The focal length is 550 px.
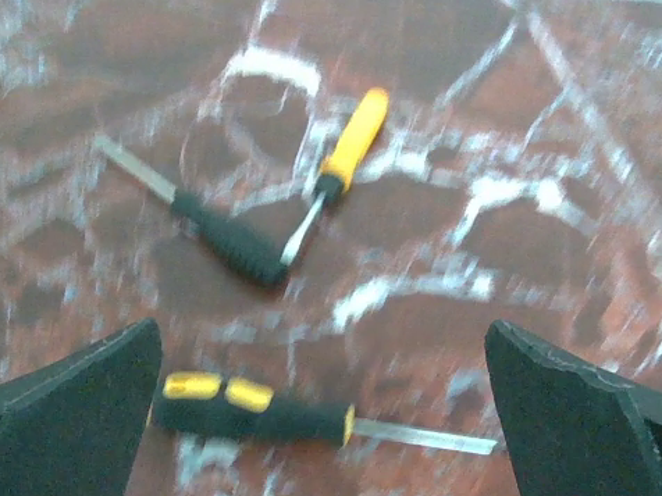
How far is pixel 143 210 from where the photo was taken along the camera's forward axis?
0.296 m

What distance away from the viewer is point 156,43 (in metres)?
0.376

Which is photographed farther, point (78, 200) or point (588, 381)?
point (78, 200)

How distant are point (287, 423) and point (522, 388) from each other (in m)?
0.120

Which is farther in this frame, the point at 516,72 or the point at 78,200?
the point at 516,72

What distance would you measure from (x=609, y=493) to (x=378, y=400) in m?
0.163

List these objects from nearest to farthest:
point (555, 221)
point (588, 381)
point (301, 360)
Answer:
point (588, 381) → point (301, 360) → point (555, 221)

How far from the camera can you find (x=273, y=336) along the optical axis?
258 mm

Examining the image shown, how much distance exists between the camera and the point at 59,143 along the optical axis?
1.051 ft

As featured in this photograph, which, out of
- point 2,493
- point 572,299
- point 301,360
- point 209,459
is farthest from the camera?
point 572,299

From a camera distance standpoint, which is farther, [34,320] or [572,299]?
[572,299]

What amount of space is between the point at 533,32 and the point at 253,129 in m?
0.226

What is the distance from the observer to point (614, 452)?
0.084 m

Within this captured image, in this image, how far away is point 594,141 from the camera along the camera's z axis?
34.4 centimetres

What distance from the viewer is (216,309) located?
26.5 centimetres

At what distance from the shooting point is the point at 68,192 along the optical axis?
0.301m

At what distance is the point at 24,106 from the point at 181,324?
189 mm

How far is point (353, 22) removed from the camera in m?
0.400

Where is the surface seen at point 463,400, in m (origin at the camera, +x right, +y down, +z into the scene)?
(0.060, 0.069, 0.246)

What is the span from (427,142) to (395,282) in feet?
0.341

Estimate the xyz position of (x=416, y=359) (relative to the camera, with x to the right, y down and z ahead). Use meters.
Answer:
(0.040, 0.053, 0.256)

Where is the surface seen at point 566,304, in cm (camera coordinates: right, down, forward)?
(12.0, 2.9, 27.6)

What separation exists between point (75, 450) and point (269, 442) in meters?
0.142
